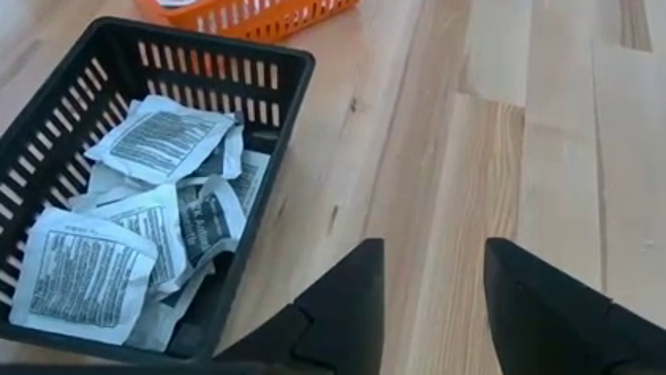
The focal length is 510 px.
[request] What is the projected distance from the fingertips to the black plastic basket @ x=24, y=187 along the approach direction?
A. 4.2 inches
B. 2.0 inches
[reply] A
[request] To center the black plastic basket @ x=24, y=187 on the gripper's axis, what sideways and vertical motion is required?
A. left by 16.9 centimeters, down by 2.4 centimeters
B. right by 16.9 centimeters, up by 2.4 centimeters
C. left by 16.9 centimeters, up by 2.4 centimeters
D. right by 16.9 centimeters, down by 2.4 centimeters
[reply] A
